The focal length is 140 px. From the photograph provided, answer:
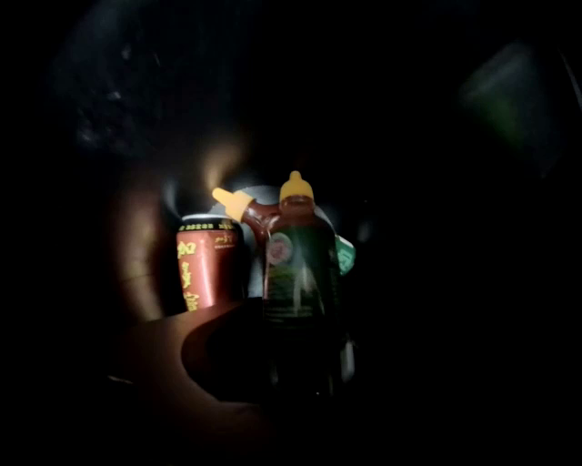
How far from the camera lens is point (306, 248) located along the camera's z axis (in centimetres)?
9.5

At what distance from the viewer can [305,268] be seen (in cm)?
9.3

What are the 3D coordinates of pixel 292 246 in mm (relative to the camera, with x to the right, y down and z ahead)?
(-6, 11, 96)

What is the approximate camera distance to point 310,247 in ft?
0.313

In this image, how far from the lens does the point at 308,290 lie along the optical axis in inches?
3.58

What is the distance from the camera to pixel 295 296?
0.091m

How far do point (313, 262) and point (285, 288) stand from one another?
0.027 meters

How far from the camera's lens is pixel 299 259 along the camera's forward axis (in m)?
0.094

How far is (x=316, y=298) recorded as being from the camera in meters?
0.090

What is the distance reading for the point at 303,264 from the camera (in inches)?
3.68

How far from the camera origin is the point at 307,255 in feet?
0.310

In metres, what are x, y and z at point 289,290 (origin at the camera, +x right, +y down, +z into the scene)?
(-0.008, 0.043, 0.093)

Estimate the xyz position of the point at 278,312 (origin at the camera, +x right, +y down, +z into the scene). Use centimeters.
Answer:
(-1.6, 6.1, 9.1)
